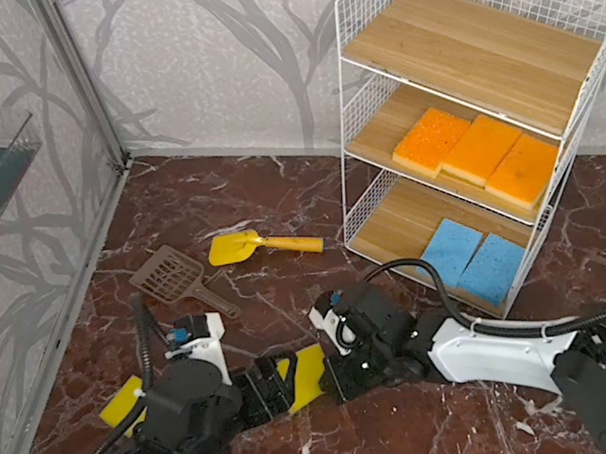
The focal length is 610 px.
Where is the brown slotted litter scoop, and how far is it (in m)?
(168, 273), 1.054 m
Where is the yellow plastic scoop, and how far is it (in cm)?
(232, 246), 107.7 cm
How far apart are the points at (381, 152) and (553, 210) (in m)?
0.343
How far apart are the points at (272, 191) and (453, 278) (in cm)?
40.1
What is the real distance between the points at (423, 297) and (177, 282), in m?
0.419
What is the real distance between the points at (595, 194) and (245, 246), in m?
0.661
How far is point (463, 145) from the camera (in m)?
0.873
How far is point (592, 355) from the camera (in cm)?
52.7
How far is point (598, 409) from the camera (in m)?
0.522
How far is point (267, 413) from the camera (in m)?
0.682
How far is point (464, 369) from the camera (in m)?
0.662
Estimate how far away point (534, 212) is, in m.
0.805
